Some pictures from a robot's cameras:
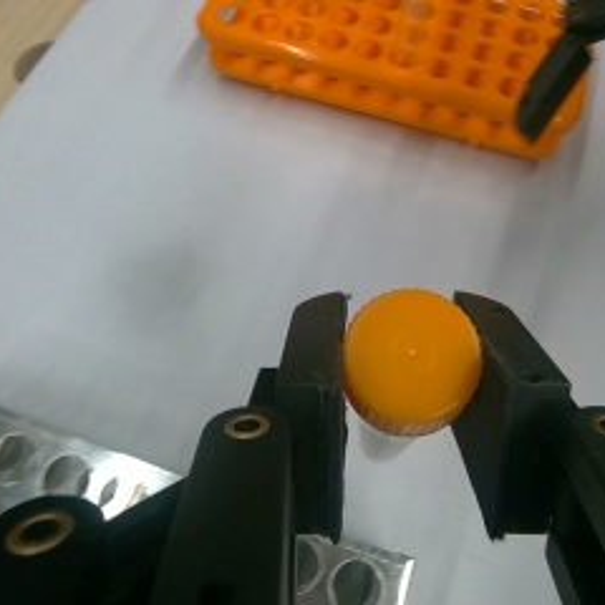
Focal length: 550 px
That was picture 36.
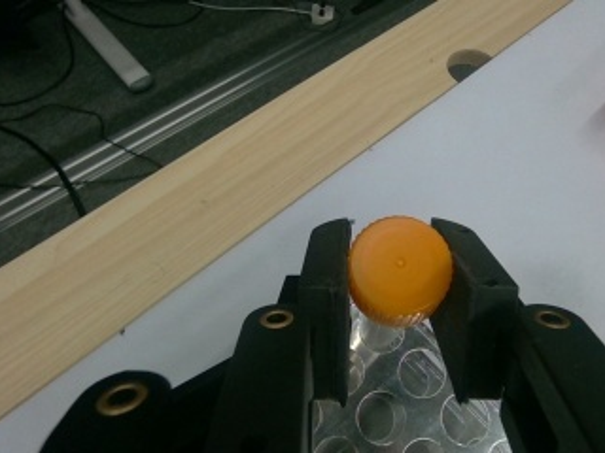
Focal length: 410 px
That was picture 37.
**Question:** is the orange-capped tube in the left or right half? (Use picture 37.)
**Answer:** right

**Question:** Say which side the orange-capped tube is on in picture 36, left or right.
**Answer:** right

